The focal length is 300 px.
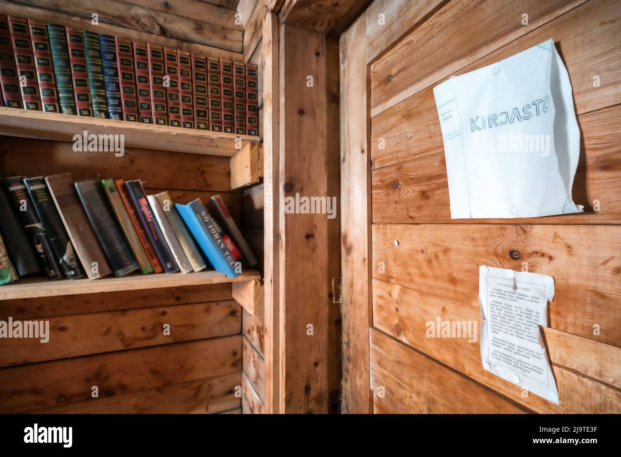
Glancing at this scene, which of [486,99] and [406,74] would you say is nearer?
[486,99]

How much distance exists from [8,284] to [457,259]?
1.06 meters

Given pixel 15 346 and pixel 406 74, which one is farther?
pixel 15 346

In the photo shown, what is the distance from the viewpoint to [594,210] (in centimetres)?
39

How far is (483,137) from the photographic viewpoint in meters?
0.51

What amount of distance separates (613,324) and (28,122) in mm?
1312

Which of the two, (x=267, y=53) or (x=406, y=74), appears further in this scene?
(x=267, y=53)

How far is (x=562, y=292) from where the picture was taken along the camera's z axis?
0.43 meters

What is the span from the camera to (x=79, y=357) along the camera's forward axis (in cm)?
105

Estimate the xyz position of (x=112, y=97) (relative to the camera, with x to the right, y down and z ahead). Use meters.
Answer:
(-0.58, -0.39, 0.89)

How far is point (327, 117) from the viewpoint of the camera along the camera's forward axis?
3.12 ft

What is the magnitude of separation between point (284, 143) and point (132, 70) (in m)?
0.51

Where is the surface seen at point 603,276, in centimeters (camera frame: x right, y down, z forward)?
(37, 6, 38)

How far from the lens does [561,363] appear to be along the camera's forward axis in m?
0.43

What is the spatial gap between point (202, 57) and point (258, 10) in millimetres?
293

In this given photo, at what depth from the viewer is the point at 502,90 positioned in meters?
0.48

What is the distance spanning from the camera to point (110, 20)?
41.5 inches

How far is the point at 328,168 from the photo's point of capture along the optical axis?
95 centimetres

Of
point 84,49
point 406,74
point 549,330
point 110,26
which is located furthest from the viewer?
point 110,26

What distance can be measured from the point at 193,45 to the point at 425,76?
98 centimetres

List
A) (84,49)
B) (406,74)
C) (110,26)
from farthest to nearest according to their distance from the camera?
1. (110,26)
2. (84,49)
3. (406,74)

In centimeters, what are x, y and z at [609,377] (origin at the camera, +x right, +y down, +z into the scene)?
(38, 19, 38)

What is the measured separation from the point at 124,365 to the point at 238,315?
44 centimetres
